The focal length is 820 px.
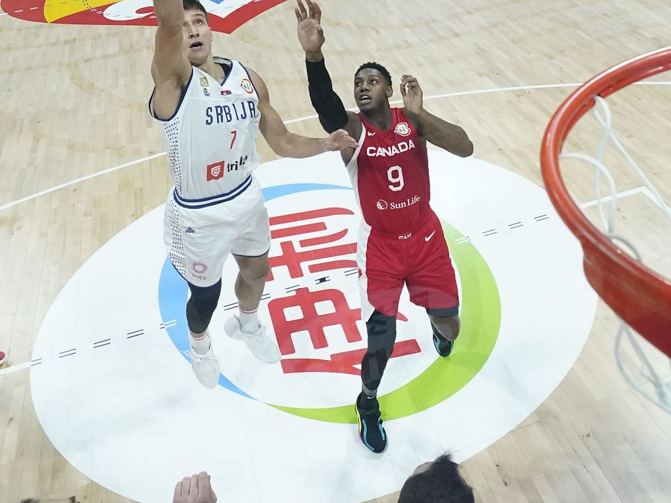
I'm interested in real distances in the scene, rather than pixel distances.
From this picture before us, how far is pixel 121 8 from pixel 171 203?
761 centimetres

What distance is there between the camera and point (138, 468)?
4186 mm

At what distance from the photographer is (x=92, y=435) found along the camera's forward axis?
4413mm

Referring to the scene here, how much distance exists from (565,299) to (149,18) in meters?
7.39

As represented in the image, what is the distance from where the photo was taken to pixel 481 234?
5.44m

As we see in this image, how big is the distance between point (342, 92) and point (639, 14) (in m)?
3.53

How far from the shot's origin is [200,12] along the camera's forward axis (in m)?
3.81

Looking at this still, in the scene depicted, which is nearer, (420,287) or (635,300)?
(635,300)

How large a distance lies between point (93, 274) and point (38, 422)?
130 centimetres

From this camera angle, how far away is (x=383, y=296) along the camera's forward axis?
390cm

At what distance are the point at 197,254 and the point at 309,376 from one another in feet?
3.25

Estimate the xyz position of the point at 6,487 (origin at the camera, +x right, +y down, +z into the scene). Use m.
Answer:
(-1.60, 1.15, 4.21)

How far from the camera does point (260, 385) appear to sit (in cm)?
455

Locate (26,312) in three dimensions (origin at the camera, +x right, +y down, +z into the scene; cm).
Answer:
(-195, 38, 537)

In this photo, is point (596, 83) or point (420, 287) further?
point (420, 287)

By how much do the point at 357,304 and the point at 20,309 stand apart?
2.16m

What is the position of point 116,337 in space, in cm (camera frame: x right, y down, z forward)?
(-130, 51, 504)

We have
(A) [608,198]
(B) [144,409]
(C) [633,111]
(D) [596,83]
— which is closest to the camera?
(D) [596,83]

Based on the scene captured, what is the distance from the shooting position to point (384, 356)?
394cm

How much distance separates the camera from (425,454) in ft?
13.2

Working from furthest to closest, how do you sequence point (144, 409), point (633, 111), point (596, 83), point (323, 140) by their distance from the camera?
point (633, 111), point (144, 409), point (323, 140), point (596, 83)

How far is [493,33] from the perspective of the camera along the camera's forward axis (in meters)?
8.56

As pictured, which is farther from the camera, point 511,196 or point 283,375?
point 511,196
